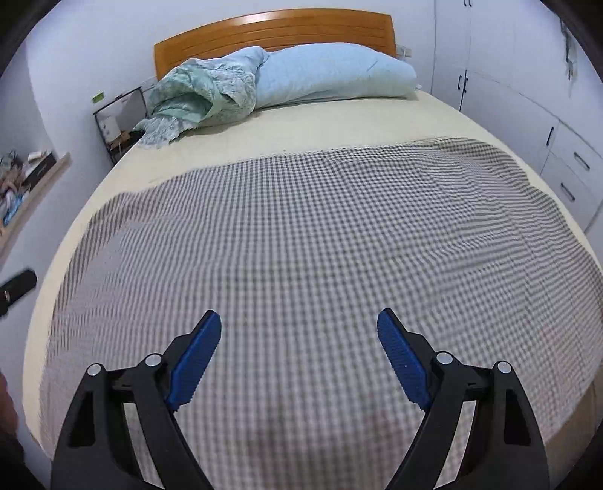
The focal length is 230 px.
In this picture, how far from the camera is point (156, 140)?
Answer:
Estimated at 76.0 cm.
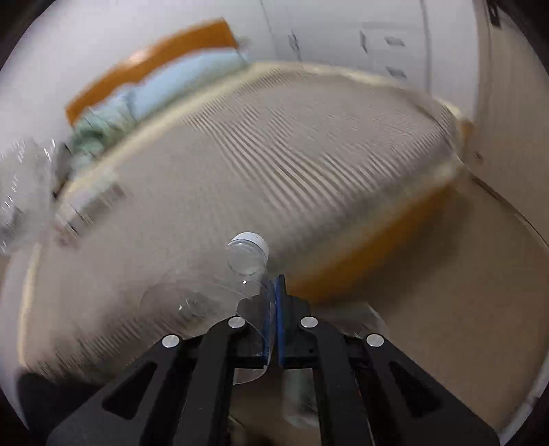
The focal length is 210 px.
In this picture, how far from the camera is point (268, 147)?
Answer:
Estimated at 38.2 cm.
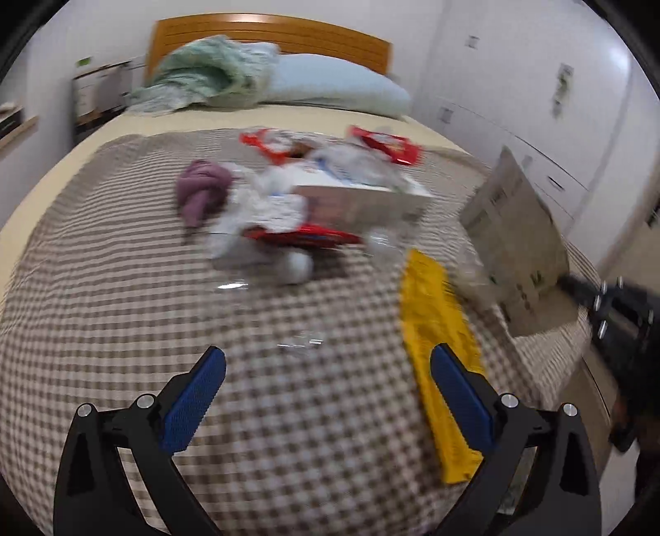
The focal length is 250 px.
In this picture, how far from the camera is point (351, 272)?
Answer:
Estimated at 25.7 cm.
